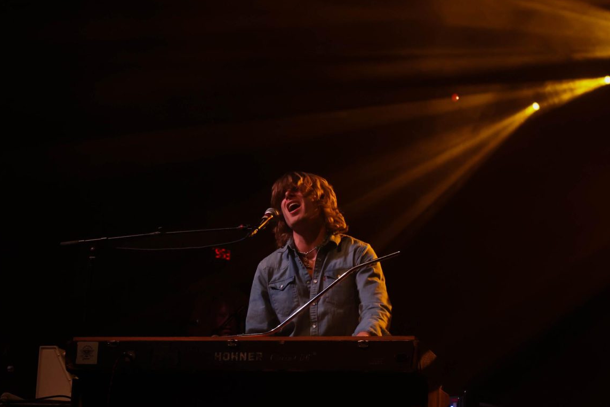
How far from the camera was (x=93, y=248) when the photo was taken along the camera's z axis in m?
2.65

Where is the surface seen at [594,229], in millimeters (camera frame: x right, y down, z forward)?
(2902, 262, 5603)

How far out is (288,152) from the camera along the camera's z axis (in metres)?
6.01

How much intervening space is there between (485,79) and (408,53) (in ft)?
3.32

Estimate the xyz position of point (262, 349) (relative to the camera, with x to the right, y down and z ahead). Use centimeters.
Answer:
(-13, 45, 174)

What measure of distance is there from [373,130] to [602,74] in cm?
225

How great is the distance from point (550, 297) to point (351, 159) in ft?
8.13

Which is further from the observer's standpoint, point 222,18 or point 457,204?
point 457,204

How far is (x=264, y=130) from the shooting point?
571cm

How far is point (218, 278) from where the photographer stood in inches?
254

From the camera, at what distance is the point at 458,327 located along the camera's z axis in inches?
230

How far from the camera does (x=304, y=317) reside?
2554mm

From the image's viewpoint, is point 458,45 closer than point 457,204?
Yes

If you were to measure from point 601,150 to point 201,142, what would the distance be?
4008 millimetres

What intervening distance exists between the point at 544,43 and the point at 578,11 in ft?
1.42

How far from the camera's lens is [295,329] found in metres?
2.54

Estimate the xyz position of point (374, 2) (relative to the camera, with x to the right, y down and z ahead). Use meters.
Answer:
(0.54, -1.57, 4.39)

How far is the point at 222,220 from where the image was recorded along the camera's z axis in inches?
249

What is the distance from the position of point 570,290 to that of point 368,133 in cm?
260

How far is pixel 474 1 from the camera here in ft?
15.0
